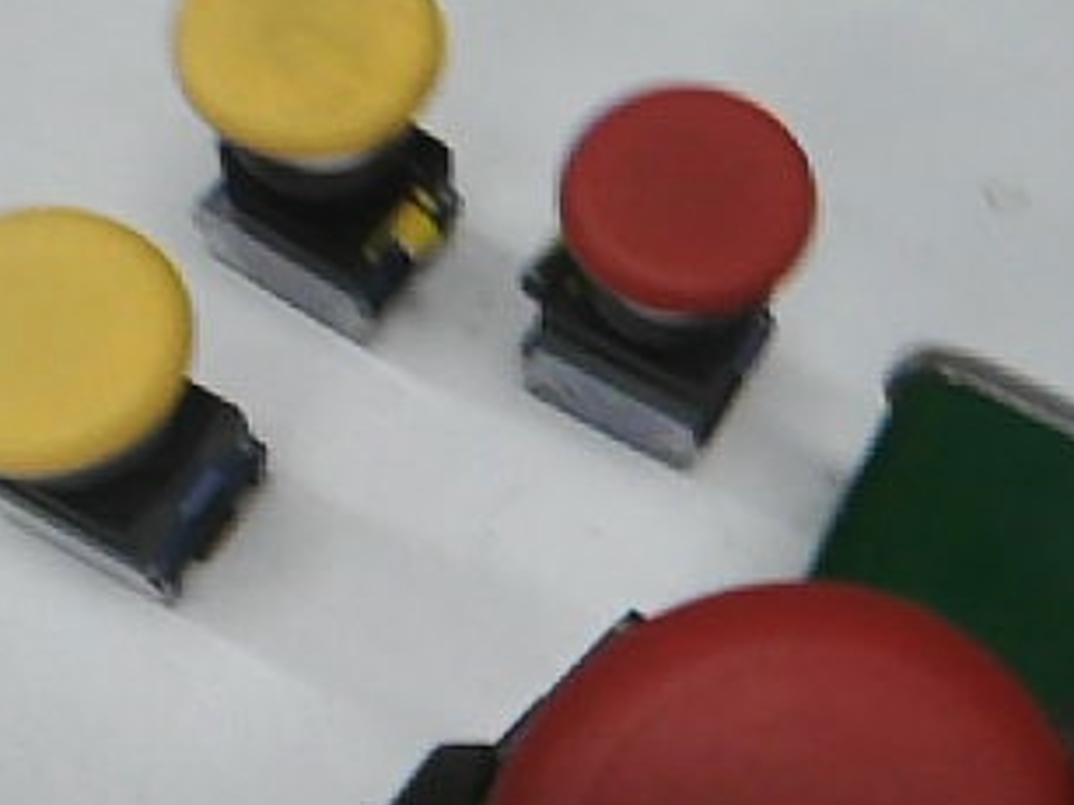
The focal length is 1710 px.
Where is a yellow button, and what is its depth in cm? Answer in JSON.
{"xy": [36, 341], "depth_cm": 22.4}
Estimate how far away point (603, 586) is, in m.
0.302
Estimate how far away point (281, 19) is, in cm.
24.4
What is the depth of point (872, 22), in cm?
34.8
